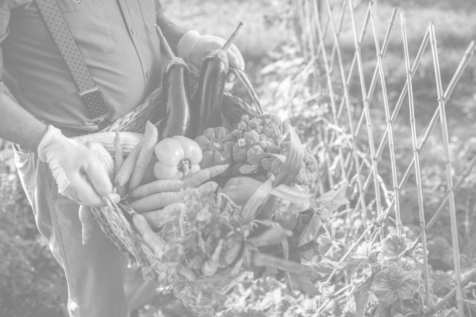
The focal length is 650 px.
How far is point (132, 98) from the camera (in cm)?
139.2
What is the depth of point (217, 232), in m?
1.07
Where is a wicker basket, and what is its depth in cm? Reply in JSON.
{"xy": [123, 221], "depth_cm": 115.4}
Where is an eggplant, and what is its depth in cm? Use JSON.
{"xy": [211, 89], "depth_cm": 142.5}
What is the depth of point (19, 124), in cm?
119.3
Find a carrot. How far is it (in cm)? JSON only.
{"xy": [169, 197], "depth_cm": 125.7}
